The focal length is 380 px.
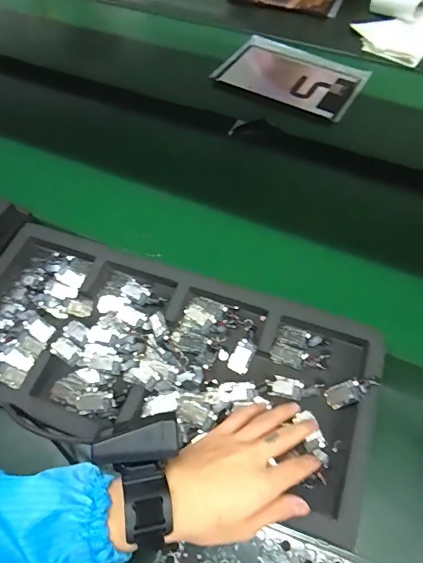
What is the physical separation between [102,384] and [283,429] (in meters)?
0.204

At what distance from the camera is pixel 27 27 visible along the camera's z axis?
3.473 ft

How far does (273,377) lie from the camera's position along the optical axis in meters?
0.427

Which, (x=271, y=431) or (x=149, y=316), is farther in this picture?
(x=149, y=316)

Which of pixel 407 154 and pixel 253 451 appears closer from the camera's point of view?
pixel 253 451

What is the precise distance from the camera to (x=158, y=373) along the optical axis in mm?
433

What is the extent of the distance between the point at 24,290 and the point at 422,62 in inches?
33.67

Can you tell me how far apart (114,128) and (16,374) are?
0.524 meters

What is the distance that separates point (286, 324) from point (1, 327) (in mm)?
348

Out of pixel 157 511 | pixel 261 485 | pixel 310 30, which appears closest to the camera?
pixel 157 511

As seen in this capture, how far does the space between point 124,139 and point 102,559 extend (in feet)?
2.238

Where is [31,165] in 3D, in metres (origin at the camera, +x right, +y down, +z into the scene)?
(-0.334, -0.216, 0.703)

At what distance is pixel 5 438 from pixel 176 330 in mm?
220

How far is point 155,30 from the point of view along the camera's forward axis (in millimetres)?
1004

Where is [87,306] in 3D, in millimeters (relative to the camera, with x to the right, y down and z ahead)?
(-156, 32, 479)

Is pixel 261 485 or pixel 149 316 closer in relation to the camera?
pixel 261 485

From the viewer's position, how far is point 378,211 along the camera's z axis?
611 mm

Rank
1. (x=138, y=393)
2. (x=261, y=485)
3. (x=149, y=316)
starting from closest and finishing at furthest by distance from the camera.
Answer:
(x=261, y=485) < (x=138, y=393) < (x=149, y=316)

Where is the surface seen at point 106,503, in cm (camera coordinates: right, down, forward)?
(-8.2, 17.5, 29.7)

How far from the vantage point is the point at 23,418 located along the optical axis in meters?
0.422

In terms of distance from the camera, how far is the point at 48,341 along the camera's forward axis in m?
0.462

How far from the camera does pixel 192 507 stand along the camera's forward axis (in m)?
0.302

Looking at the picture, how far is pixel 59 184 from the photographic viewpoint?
2.299 ft
